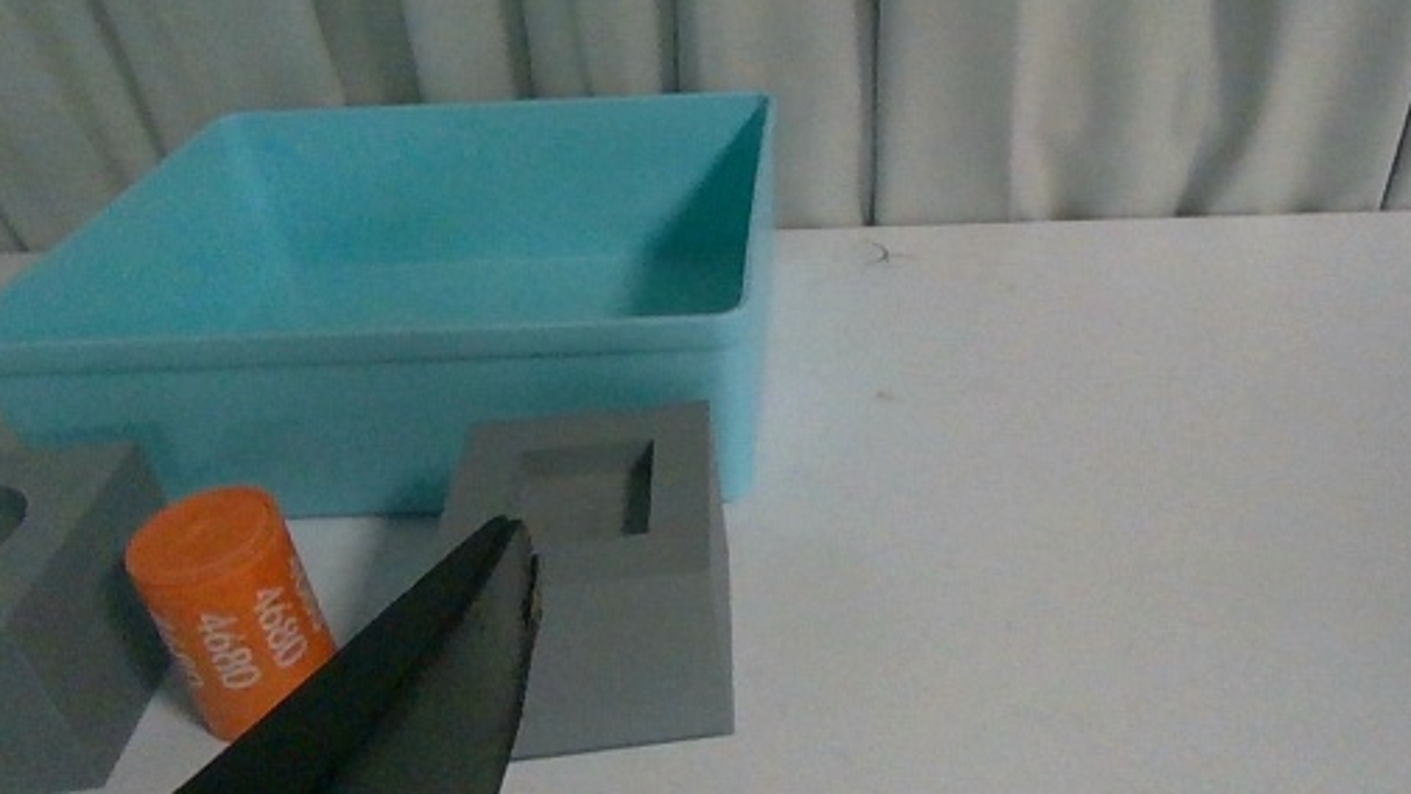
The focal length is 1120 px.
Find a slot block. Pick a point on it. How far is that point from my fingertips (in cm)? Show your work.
Where the fingertips would meet: at (932, 526), depth ≈ 10.0 cm
Slot block: at (607, 571), depth ≈ 34.9 cm
Ahead = object depth − fingertip depth = 34.9 − 10.0 = 24.9 cm
Right of the fingertips ≈ -8.3 cm
Down from the fingertips ≈ 7.0 cm
Distance = √(ahead² + right² + down²) = √(24.9² + (-8.3)² + 7.0²) = 27.2 cm
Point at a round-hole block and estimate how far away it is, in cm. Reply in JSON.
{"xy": [20, 610], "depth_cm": 34.3}
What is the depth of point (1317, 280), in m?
0.644
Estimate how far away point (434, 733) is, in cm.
8.0
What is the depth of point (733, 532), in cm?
48.0
